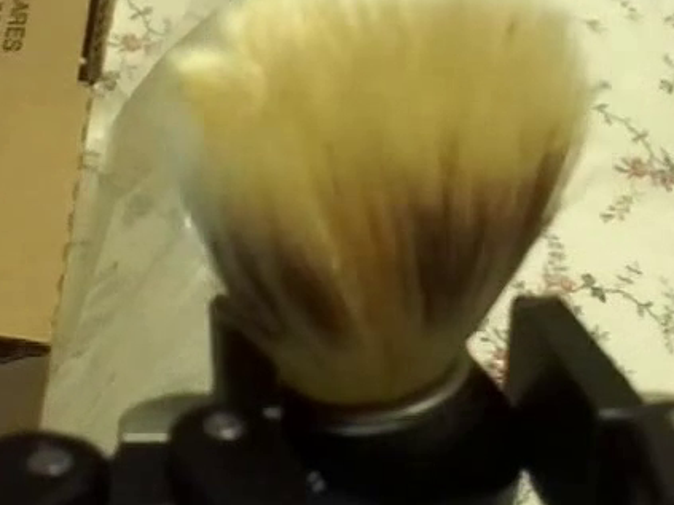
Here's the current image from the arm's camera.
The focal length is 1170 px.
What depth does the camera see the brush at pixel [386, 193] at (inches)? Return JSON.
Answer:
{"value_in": 5.4}
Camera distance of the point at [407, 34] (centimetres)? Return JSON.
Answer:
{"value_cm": 14.3}
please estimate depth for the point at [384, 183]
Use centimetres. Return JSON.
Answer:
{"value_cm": 13.6}
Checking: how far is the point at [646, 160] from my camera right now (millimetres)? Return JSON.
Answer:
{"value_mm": 834}
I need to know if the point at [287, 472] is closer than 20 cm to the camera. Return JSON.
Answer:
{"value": true}
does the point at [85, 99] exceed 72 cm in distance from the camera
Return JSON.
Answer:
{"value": false}
